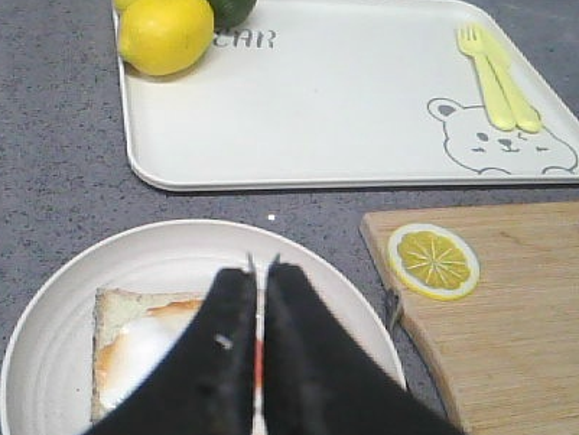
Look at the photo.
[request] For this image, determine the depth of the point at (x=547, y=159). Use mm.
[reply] approximately 574 mm
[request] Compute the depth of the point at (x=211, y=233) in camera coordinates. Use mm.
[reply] approximately 421 mm
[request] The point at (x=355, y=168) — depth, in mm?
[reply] approximately 517 mm
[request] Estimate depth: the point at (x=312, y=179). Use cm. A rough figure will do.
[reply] approximately 49 cm
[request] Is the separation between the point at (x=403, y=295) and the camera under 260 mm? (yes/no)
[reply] no
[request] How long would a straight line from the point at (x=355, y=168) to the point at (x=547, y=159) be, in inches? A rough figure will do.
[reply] approximately 7 in
